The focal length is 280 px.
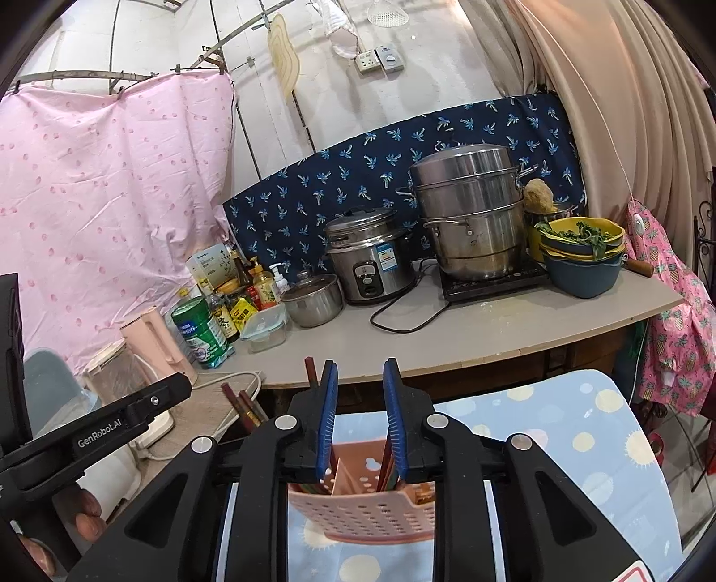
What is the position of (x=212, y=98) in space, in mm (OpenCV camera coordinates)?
(-642, -884, 839)

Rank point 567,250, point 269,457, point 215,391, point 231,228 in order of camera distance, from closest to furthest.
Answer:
point 269,457 < point 567,250 < point 215,391 < point 231,228

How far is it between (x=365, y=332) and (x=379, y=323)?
0.152 feet

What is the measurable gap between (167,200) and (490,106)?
1.21m

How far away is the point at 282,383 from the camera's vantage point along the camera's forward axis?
1.958 feet

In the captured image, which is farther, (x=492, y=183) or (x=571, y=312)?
(x=492, y=183)

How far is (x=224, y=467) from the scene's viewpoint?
0.06 m

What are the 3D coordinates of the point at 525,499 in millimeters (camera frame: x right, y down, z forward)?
(39, 47, 44)

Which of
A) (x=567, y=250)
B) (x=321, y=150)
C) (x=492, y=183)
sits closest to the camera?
(x=567, y=250)

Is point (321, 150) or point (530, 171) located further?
point (321, 150)

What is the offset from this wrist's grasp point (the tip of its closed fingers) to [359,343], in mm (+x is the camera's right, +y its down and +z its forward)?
(-2, 64, 525)

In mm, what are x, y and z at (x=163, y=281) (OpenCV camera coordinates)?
(-671, -65, 775)

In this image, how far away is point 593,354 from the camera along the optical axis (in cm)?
52.5

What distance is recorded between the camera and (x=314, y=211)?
1028 millimetres

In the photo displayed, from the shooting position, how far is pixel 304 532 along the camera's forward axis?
0.28 meters

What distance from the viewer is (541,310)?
51.8 cm

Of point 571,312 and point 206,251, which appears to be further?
point 206,251

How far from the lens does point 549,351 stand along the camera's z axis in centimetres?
56.7

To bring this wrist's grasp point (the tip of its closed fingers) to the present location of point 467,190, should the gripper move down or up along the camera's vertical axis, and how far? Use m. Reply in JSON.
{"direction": "up", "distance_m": 0.280}

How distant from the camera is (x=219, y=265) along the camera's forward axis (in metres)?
1.05

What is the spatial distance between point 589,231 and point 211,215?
1.27 m

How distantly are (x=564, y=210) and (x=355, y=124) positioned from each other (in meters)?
0.82

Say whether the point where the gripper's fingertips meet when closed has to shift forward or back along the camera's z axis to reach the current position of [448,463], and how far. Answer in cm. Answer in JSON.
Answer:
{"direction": "back", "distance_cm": 6.9}

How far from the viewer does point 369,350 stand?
2.007ft

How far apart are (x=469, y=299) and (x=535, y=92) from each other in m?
0.83

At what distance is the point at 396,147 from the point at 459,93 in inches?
14.96

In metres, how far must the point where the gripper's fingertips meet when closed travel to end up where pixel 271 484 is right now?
0.08
